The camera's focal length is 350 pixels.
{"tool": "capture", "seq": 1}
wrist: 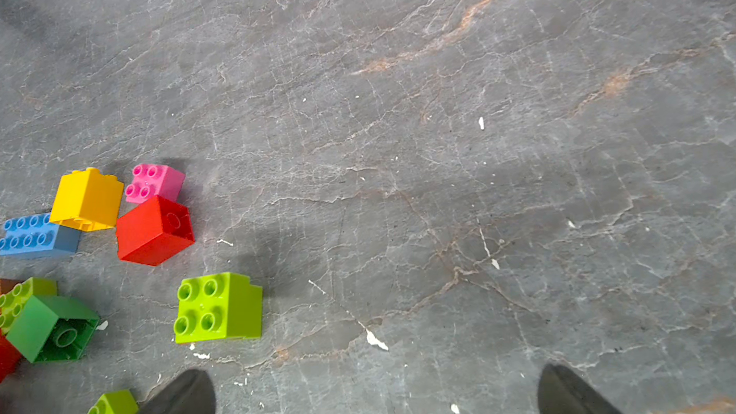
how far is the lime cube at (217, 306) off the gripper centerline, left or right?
8.6 cm to the left

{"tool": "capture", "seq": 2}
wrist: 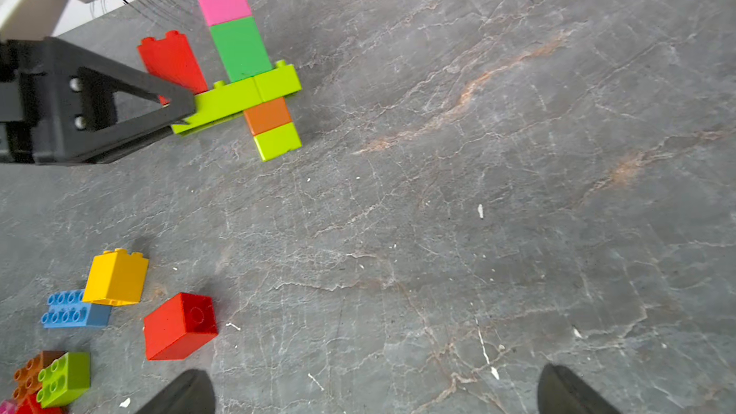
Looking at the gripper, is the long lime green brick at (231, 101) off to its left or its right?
left

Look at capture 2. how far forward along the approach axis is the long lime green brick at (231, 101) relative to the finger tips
roughly 18.9 cm

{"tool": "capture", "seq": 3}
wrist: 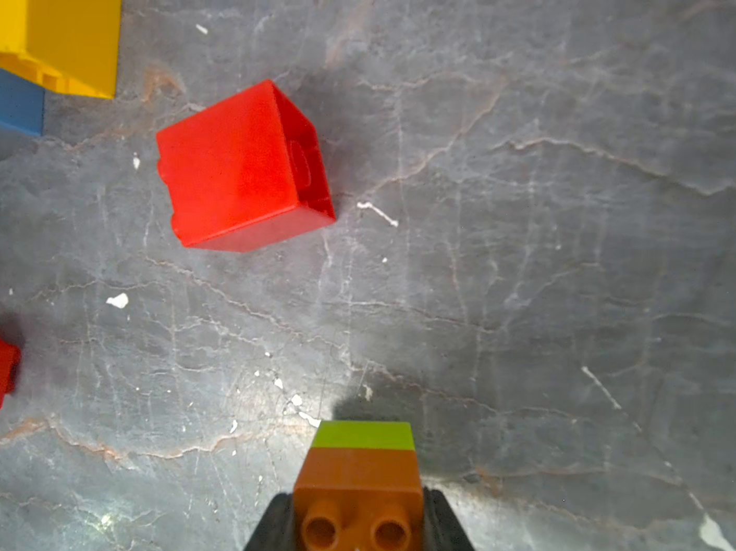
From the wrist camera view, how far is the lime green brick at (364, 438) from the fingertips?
roughly 1.9 cm

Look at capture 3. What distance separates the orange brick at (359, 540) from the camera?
roughly 8.2 cm

